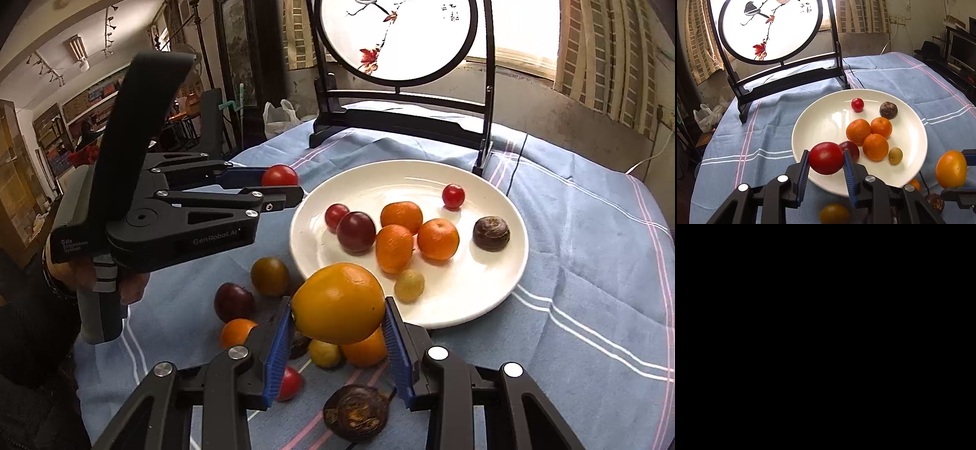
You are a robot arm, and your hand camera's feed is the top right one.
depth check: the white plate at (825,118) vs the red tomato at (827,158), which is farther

the white plate

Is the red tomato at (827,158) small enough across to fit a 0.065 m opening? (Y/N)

Y

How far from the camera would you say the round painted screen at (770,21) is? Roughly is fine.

0.25 m

